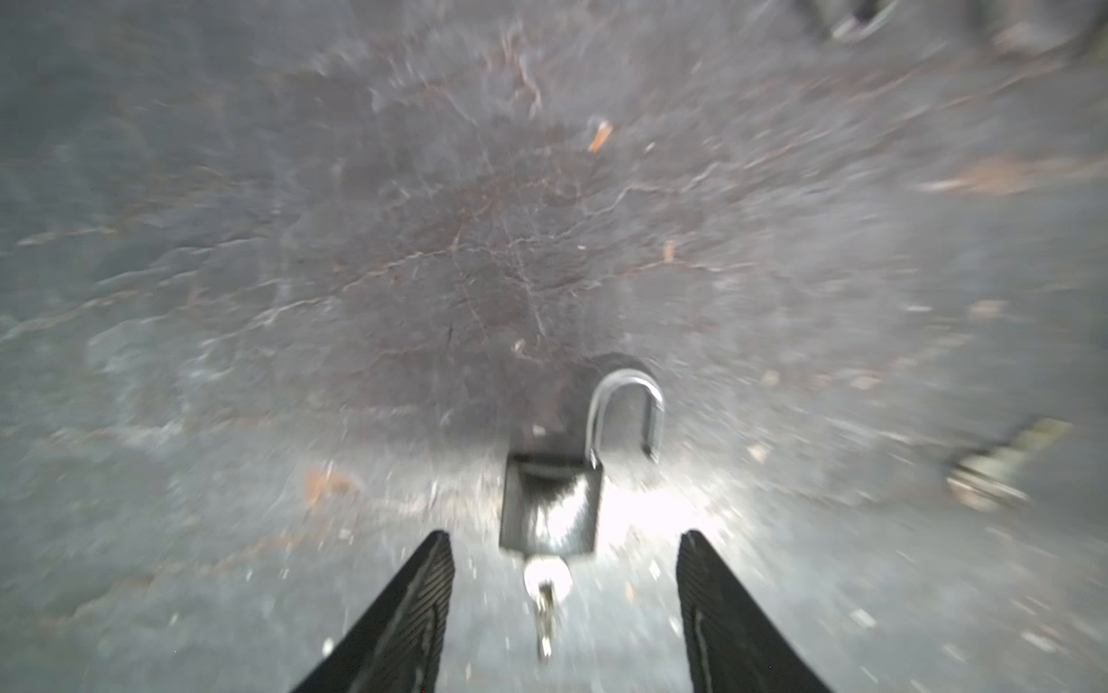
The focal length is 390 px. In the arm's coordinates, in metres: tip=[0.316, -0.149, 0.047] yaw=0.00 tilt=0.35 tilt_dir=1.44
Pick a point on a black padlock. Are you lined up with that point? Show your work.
Black padlock: pixel (551, 484)
Where the gripper would land: (552, 492)
Gap right in the picture ~ 0.000 m
Gap up in the picture ~ 0.002 m
Picture right, in the arm's axes = (cos(yaw), sin(yaw)) = (cos(0.00), sin(0.00)) = (1.000, 0.000)
Picture up, in the arm's axes = (-sin(yaw), cos(yaw)) = (0.000, 1.000)
Move = gap right * picture right + gap up * picture up = 0.000 * (1.000, 0.000) + 0.002 * (0.000, 1.000) = (0.000, 0.002) m
New position = tip + move = (0.316, -0.149) + (0.000, 0.002) = (0.316, -0.147) m
Length of the move = sqrt(0.000**2 + 0.002**2) = 0.002 m
Lined up (within 0.02 m)? 0.002 < 0.02, so yes
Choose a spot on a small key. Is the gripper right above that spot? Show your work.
Small key: pixel (548, 581)
Where the gripper would land: (552, 492)
Gap right in the picture ~ -0.001 m
Gap up in the picture ~ -0.037 m
Picture right, in the arm's axes = (cos(yaw), sin(yaw)) = (cos(0.00), sin(0.00)) = (1.000, 0.000)
Picture up, in the arm's axes = (-sin(yaw), cos(yaw)) = (0.000, 1.000)
Move = gap right * picture right + gap up * picture up = -0.001 * (1.000, 0.000) + (-0.037) * (0.000, 1.000) = (-0.001, -0.037) m
New position = tip + move = (0.316, -0.149) + (-0.001, -0.037) = (0.315, -0.186) m
Length of the move = sqrt((-0.001)**2 + (-0.037)**2) = 0.037 m
Lined up (within 0.02 m)? 0.037 >= 0.02, so no
